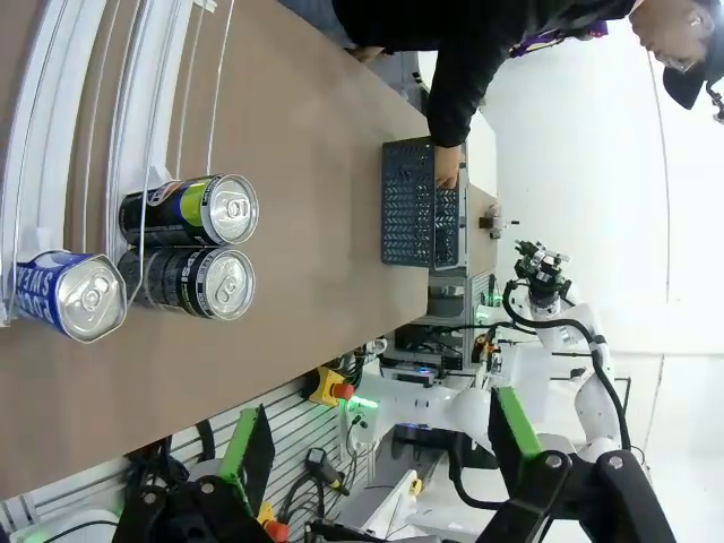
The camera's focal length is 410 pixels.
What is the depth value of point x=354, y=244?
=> 80 cm
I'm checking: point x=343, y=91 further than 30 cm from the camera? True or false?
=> true
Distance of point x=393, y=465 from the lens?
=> 368 cm
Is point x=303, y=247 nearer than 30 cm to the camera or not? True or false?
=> false
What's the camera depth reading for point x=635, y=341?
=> 371 cm
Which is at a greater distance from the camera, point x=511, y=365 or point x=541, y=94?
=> point x=541, y=94
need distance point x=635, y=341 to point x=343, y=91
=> 424 cm
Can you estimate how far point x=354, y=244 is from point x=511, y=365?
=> 277 cm
